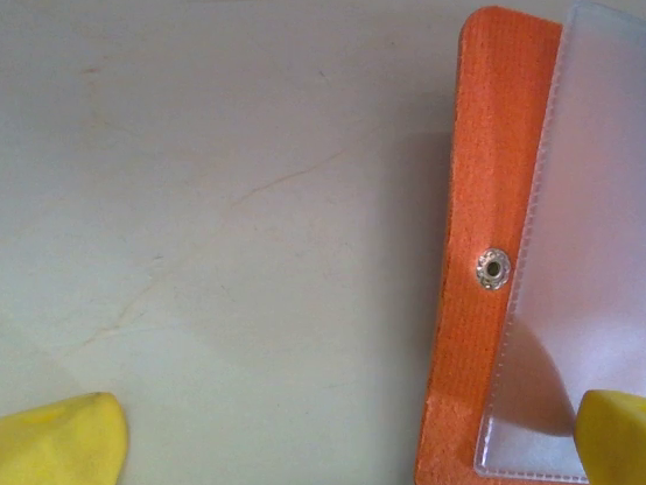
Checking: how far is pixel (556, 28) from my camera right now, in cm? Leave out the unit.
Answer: 8.9
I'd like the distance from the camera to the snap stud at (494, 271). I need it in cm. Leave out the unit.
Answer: 8.9
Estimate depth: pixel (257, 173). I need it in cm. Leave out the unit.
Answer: 10.8
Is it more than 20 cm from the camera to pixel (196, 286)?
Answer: No.
